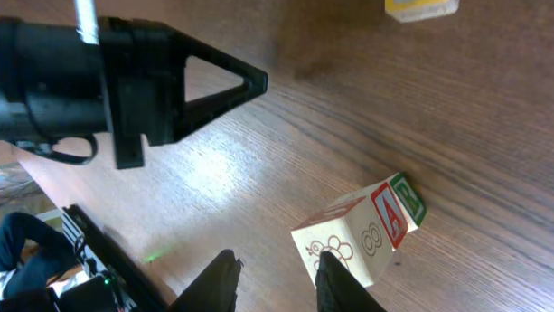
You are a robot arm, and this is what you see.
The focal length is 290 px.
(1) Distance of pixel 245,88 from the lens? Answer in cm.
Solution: The camera is 20 centimetres from pixel 245,88.
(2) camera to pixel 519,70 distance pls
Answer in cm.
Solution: 15 centimetres or so.
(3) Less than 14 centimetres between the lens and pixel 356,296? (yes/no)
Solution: yes
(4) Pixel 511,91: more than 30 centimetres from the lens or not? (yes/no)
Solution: no
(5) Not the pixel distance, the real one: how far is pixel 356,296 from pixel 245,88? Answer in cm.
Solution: Straight line: 17 centimetres.
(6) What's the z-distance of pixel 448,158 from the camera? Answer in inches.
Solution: Approximately 7 inches.
